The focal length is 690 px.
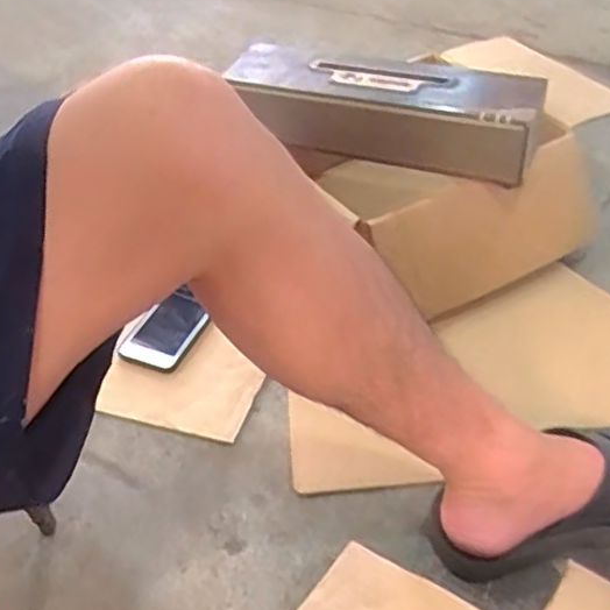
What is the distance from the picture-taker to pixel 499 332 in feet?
2.657

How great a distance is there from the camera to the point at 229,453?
729 mm

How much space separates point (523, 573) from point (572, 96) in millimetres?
697

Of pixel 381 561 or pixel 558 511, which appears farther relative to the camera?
pixel 558 511

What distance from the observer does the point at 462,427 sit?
52.6 cm

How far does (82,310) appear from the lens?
0.397 meters

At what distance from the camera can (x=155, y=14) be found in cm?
172.4

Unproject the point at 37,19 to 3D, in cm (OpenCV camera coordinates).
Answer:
(-66.8, -71.5, 173.6)

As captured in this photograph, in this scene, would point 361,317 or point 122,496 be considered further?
point 122,496

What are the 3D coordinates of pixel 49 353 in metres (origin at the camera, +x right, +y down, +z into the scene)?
(-0.147, 0.028, 0.400)

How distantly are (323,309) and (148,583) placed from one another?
0.349 metres

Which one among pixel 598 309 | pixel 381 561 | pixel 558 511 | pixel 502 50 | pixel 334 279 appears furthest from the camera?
pixel 502 50

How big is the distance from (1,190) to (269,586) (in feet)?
1.387

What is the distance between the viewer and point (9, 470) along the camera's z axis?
394 mm

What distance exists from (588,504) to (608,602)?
9.6 centimetres

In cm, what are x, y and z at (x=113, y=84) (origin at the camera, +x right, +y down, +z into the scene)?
(-10.5, -12.1, 38.1)

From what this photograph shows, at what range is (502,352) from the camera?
80.2cm

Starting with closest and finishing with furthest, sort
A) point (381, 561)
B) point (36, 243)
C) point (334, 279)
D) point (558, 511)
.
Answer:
point (36, 243) → point (334, 279) → point (381, 561) → point (558, 511)

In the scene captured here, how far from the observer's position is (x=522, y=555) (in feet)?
1.936

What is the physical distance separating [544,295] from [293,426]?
34.1 centimetres

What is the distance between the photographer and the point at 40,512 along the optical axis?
27.12 inches

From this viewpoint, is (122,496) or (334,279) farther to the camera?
(122,496)

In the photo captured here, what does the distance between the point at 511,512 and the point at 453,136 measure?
0.425 meters
